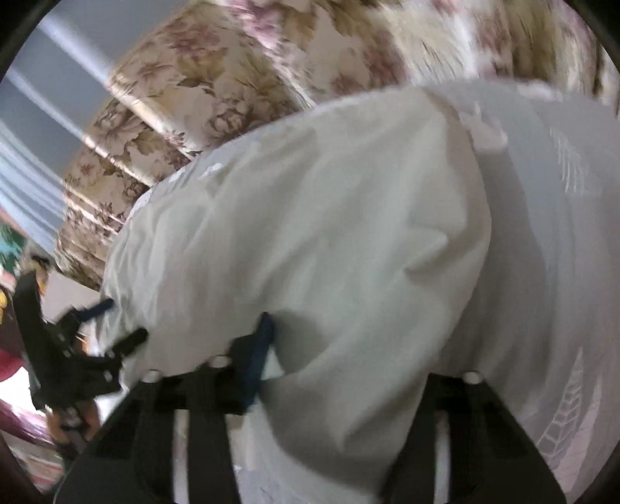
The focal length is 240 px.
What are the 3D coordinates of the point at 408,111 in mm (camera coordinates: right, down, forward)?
(56, -82, 110)

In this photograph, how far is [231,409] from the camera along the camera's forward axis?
2.39 inches

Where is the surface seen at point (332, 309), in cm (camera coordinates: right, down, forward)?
(0.9, 2.2, 9.7)

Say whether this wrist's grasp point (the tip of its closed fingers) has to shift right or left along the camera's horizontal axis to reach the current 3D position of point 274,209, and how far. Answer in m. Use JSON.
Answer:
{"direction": "left", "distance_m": 0.021}

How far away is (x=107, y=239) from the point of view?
0.94 metres

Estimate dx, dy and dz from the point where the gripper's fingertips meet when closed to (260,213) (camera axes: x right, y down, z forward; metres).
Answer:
(-0.030, -0.060, 0.003)

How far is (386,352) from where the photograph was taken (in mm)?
76

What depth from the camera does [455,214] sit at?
0.08 m

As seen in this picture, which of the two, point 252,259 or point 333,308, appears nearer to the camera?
point 333,308

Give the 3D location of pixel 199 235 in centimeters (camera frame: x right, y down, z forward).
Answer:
(-7.7, -1.4, 15.3)

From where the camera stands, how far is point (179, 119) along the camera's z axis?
1.022 feet

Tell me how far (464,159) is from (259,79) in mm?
410

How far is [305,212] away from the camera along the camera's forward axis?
0.12m

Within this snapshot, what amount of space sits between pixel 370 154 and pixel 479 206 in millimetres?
60

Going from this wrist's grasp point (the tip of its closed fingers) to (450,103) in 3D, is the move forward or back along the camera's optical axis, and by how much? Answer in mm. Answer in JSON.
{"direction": "forward", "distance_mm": 30}

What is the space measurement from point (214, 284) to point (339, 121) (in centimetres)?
12.7

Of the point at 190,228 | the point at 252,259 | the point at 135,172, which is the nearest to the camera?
the point at 252,259

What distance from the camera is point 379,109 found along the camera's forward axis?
12.0 centimetres

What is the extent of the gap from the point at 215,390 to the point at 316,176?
0.11 m

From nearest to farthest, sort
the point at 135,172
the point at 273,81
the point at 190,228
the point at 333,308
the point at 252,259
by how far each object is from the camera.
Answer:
the point at 333,308 < the point at 252,259 < the point at 190,228 < the point at 273,81 < the point at 135,172

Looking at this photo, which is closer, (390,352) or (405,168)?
(390,352)

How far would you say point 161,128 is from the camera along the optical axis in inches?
12.46

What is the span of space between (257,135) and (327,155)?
0.718 ft

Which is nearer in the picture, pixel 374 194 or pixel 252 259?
pixel 374 194

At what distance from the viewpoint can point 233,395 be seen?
6.3 cm

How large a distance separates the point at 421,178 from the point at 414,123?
3.9 centimetres

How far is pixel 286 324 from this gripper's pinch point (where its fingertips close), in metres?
0.03
